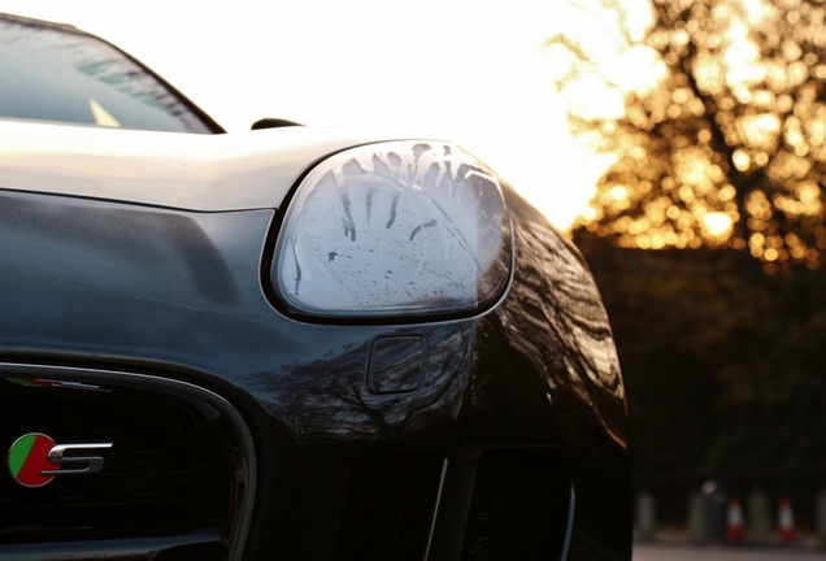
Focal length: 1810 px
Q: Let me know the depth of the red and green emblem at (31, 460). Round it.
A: Around 154 centimetres.
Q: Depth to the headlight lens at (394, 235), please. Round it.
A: 174 centimetres.
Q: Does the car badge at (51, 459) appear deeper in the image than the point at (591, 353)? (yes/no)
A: No
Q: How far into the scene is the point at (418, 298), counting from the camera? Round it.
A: Roughly 168 centimetres.
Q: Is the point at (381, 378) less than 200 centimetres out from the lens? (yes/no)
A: Yes
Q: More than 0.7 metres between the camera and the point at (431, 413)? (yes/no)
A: Yes
